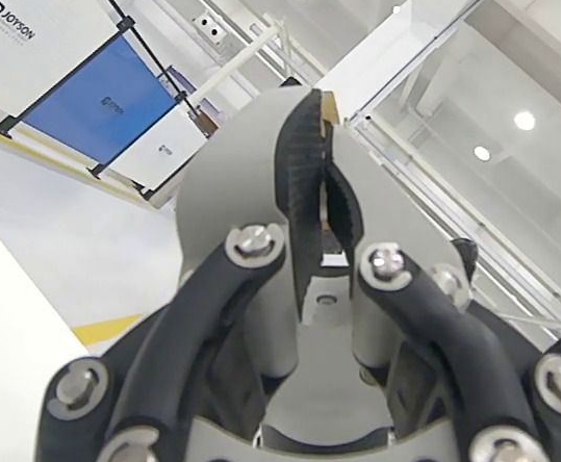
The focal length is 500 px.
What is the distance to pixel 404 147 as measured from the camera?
269.45 inches

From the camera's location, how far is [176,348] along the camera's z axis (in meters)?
0.09

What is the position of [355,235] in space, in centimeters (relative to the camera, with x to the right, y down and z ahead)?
(1.7, 0.1, 11.7)

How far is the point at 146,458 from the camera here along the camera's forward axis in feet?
0.26

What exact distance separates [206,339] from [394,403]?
4.3 cm

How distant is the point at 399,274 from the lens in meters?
0.10

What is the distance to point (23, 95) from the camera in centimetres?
321.9

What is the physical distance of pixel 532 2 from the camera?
15.022ft

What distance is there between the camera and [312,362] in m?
0.16

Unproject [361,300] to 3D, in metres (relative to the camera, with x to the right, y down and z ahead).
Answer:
(0.016, 0.014, 0.103)

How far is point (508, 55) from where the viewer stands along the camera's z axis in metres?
5.05

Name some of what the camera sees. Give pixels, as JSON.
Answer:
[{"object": "key", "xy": [331, 105]}]

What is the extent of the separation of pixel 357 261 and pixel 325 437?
0.276 feet
